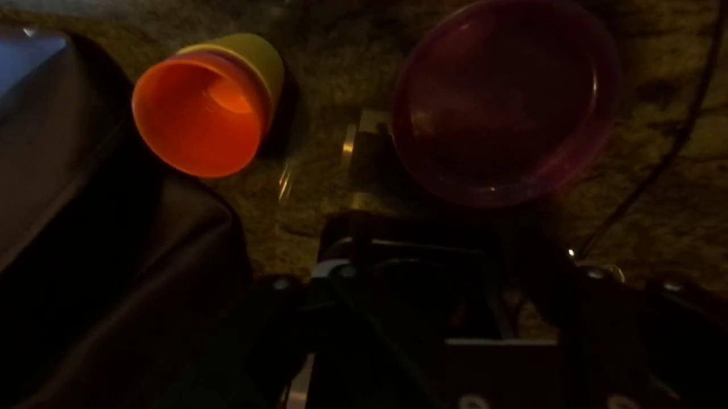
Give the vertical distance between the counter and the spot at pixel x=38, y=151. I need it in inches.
about 4.3 inches
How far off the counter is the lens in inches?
about 14.0 inches
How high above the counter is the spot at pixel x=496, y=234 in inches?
about 0.0 inches
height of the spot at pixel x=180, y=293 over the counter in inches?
about 3.5 inches
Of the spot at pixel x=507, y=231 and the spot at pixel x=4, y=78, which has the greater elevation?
the spot at pixel x=4, y=78
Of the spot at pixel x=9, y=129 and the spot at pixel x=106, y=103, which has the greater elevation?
the spot at pixel x=9, y=129
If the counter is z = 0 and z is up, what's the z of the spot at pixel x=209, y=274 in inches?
about 2.3 inches
